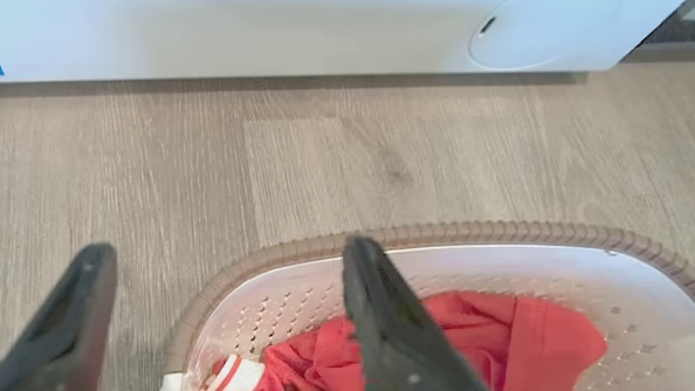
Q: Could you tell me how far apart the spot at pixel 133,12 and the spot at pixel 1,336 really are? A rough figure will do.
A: around 237 millimeters
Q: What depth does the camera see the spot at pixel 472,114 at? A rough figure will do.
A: around 543 millimeters
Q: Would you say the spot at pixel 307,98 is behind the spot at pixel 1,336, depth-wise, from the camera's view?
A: yes
